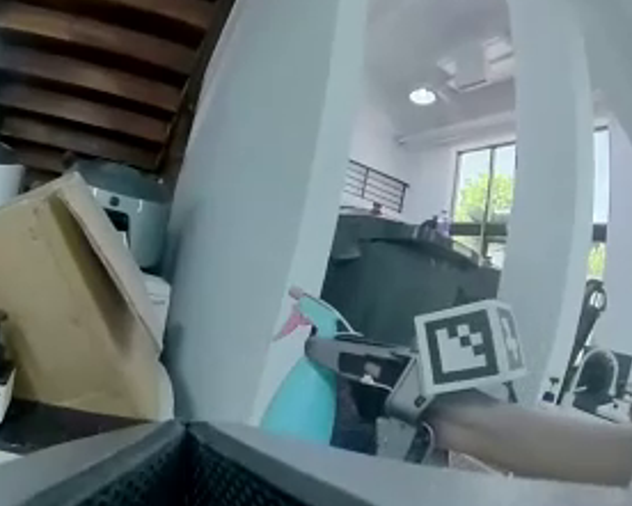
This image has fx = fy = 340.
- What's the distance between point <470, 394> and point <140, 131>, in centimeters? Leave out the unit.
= 218.8
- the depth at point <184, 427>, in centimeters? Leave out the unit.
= 9.3
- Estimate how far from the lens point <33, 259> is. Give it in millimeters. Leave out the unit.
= 310
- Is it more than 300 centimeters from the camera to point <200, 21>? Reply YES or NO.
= NO.
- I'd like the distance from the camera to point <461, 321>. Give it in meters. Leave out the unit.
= 0.287
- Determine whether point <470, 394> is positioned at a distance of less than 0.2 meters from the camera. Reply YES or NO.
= NO.
